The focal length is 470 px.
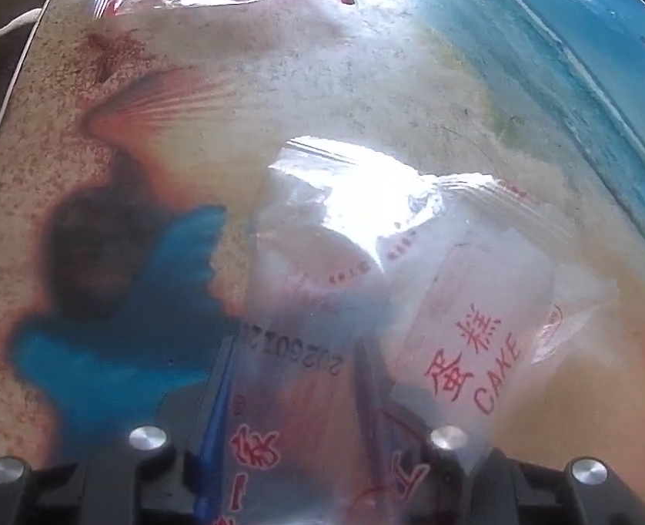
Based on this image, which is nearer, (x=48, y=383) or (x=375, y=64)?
(x=48, y=383)

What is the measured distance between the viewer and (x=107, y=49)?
204 millimetres

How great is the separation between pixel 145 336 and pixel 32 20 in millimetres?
1297

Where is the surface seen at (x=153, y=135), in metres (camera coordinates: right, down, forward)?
(-0.068, -0.051, 0.177)

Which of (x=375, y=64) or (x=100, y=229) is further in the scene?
(x=375, y=64)

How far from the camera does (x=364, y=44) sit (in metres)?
0.230

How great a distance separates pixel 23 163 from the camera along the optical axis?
6.34 inches

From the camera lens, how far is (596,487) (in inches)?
2.64

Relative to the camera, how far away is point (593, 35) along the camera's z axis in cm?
29.7

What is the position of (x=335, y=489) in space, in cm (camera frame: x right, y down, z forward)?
(0.3, 5.0, 9.6)

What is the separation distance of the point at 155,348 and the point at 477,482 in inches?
3.88

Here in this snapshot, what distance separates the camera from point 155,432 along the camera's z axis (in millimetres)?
80

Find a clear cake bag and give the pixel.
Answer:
(421, 300)

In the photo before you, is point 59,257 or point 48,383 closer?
point 48,383

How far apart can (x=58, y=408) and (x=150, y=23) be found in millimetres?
199

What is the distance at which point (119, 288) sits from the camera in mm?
142

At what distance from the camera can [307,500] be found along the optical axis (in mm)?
96

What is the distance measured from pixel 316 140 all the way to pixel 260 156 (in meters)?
0.024
